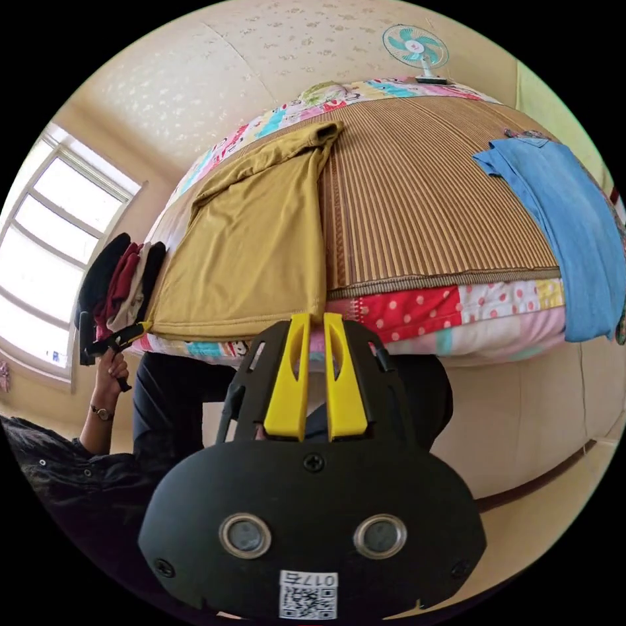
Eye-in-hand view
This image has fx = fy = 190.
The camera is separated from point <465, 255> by 0.139 metres.
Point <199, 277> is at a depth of 0.286 metres.
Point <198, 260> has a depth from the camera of 0.308 metres.
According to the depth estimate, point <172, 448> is 0.284 metres from the camera.
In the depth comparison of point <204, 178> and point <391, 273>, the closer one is point <391, 273>.
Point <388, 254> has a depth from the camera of 0.170 metres.
